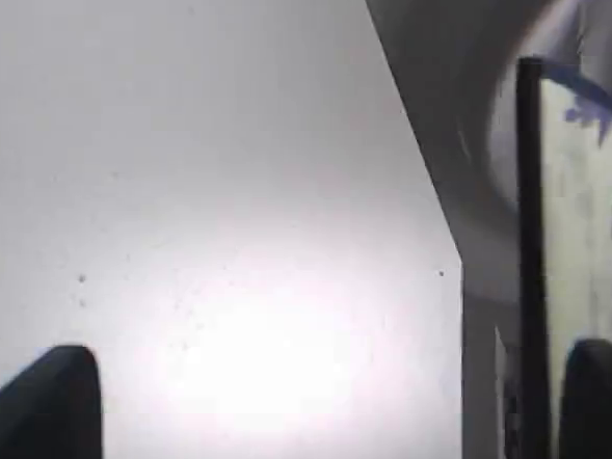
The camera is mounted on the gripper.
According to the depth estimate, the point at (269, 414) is 34 centimeters from the camera.
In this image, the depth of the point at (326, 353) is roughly 41 centimeters.
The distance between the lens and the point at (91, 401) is 11 centimeters.
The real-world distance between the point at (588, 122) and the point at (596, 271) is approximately 2 centimeters.
